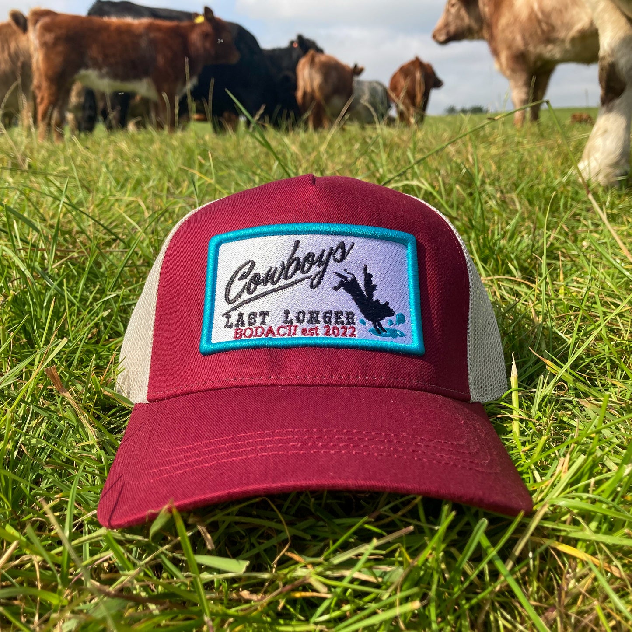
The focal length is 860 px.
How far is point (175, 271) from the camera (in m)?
0.422
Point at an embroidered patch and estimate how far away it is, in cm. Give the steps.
Pixel: (312, 288)
Opposite edges: (207, 288), (417, 288)
Apparent size = 417 - 207 = 210 px
Real size ~ 9.8 cm
Depth = focal length * real size / apparent size = 860 * 9.8 / 210 = 40.1 cm
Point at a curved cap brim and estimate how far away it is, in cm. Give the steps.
Pixel: (306, 449)
Opposite edges: (116, 455), (502, 446)
Apparent size = sqrt((502 - 116)**2 + (455 - 446)**2) = 386 px
Real size ~ 15.7 cm
Depth = focal length * real size / apparent size = 860 * 15.7 / 386 = 35.0 cm
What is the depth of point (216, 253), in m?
0.411
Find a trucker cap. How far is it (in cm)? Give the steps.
Pixel: (312, 358)
Opposite edges: (119, 377), (498, 336)
Apparent size = sqrt((498 - 119)**2 + (377 - 336)**2) = 381 px
Real size ~ 17.4 cm
Depth = focal length * real size / apparent size = 860 * 17.4 / 381 = 39.3 cm
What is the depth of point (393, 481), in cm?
32.7
